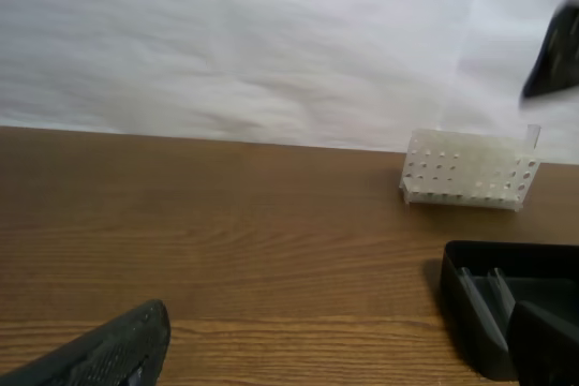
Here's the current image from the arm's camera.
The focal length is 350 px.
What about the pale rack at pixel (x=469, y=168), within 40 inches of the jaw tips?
Yes

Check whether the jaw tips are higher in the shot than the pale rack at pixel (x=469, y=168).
No

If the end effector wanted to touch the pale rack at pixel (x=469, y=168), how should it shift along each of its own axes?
Right: 6.8 inches, down: 4.3 inches, forward: 15.1 inches

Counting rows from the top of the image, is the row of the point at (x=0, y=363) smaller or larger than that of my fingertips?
Larger

